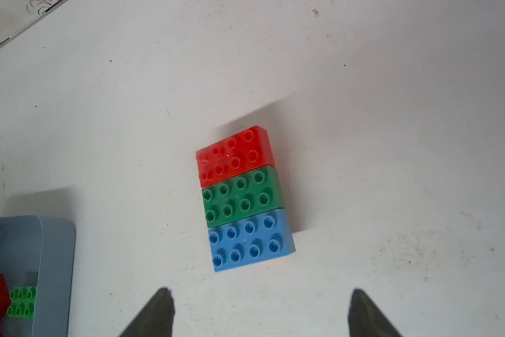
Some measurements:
<question>tool tip to the light blue lego brick @ 253,240, distance please
[centimeters] Roughly is fine.</question>
<answer>Approximately 12 cm.</answer>
<question>How close are the fingertips to the green brick @ 248,194, distance-wise, in centimeters? Roughly is fine.</question>
<answer>Approximately 13 cm.</answer>
